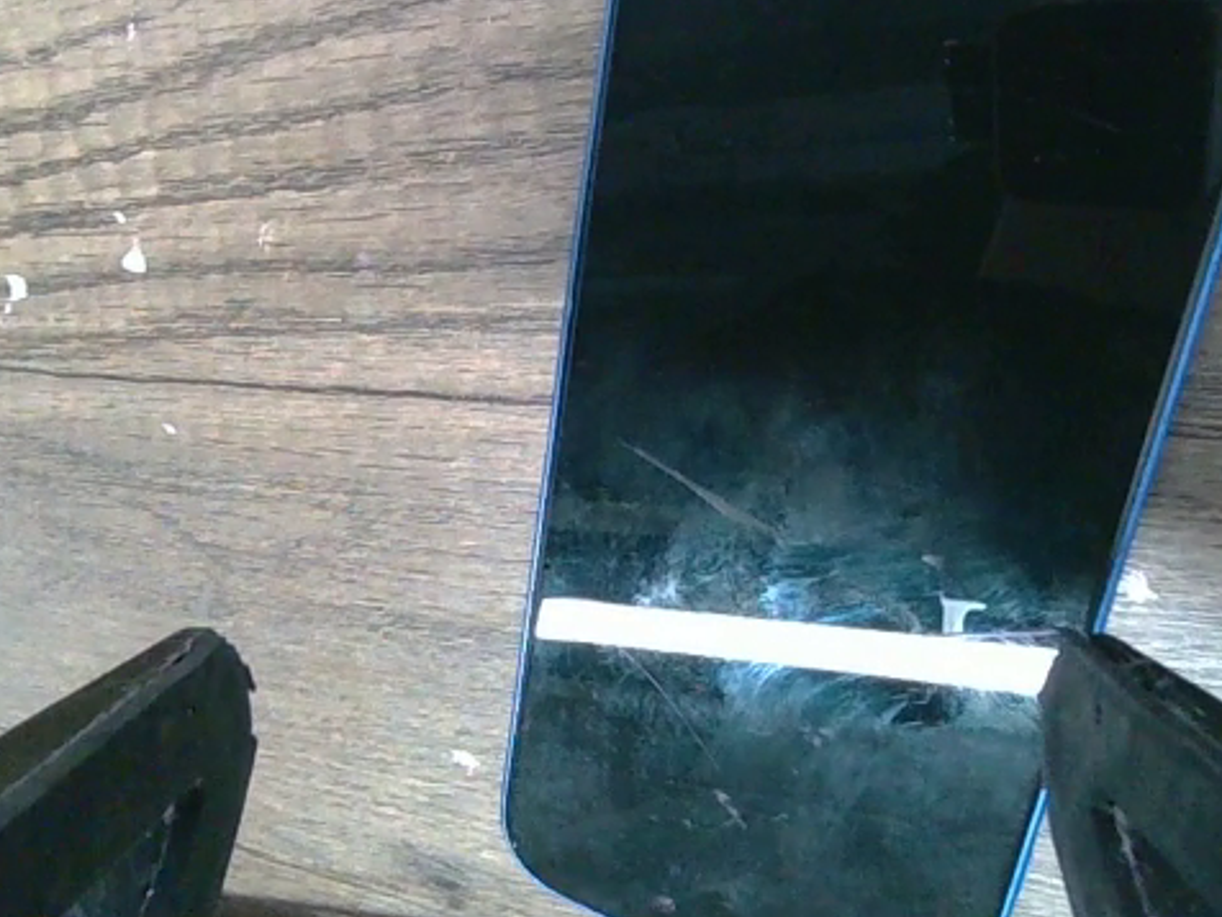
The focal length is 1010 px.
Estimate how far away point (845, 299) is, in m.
0.12
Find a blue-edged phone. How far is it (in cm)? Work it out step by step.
Position in the image: (928, 122)
Opposite edges: (559, 367), (1157, 451)
Span in the image = √((1157 − 559)² + (451 − 367)²) = 604 px
True span ≈ 7.1 cm
Depth = focal length × true span ÷ span in the image = 1010 × 7.1 ÷ 604 = 11.9 cm
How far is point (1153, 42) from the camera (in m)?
0.10
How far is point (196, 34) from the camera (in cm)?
15.6
